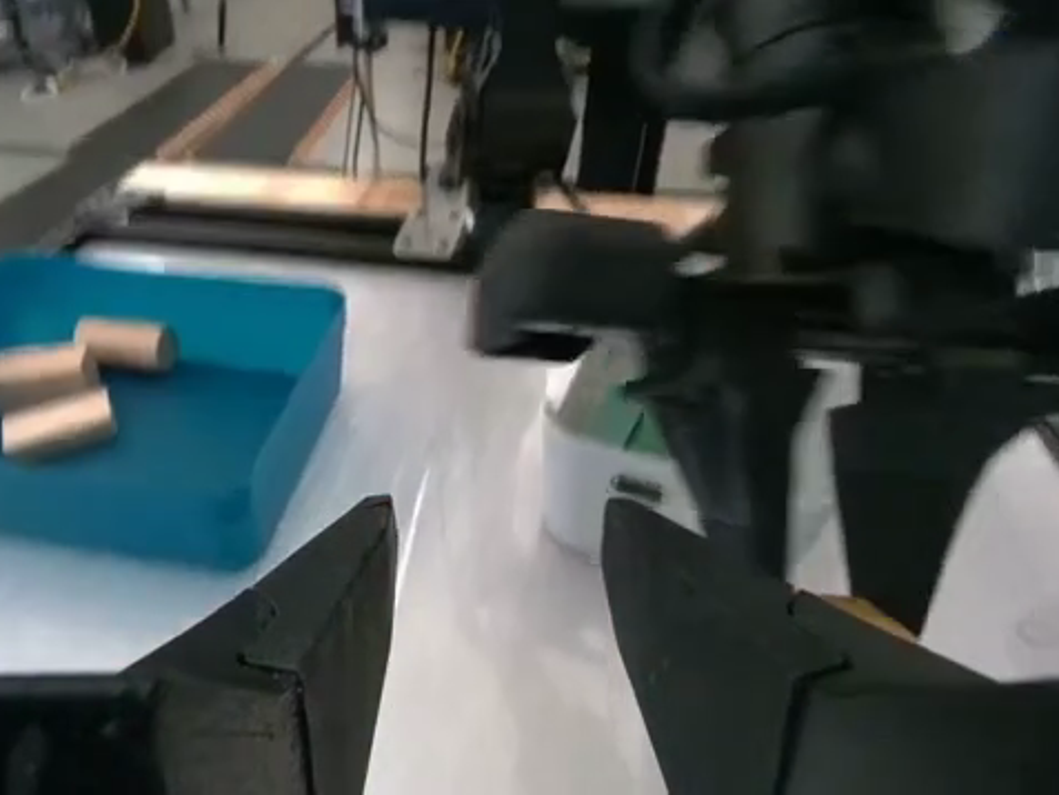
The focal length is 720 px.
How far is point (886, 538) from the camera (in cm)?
18.7
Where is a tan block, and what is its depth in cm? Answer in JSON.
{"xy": [67, 425], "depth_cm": 42.4}
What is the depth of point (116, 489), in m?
0.33
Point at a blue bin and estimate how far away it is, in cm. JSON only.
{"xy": [176, 494], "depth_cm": 32.4}
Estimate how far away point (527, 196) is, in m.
0.57
